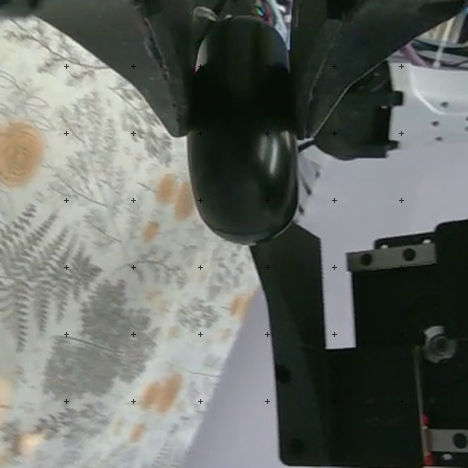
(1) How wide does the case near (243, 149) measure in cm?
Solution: 2.2
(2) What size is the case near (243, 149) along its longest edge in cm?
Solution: 5.3
